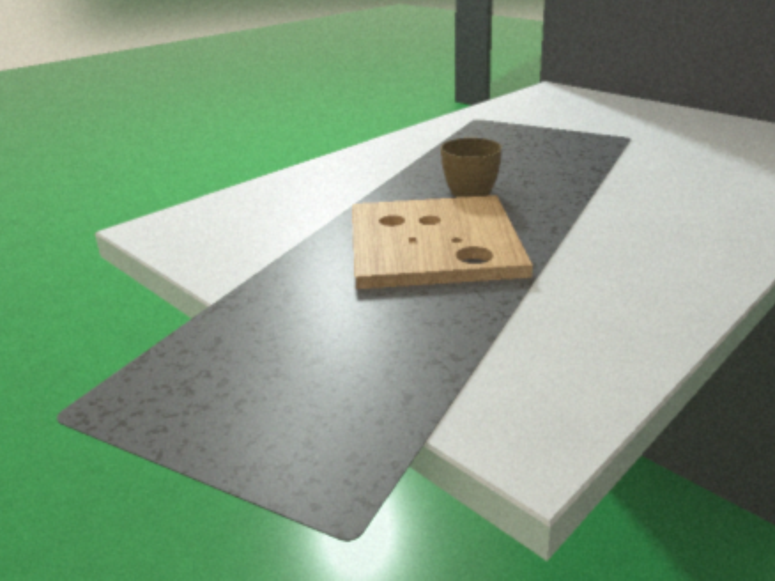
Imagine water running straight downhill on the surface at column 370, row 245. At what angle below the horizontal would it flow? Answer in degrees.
0
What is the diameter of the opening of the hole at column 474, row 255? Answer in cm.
3
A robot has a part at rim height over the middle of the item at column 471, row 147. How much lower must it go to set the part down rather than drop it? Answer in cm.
5
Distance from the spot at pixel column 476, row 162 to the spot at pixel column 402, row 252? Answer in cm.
15
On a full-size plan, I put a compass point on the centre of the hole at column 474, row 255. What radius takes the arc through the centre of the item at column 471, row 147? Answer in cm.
17
